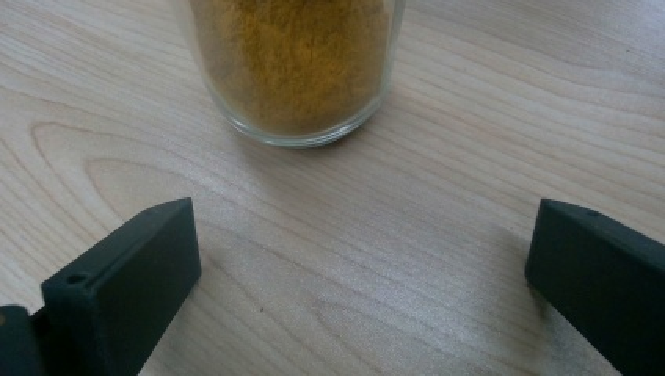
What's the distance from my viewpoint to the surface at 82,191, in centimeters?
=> 7.7
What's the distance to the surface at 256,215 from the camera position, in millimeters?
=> 75
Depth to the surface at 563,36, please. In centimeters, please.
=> 10.4
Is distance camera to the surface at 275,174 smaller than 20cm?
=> Yes
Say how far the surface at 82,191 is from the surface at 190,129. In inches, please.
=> 1.1
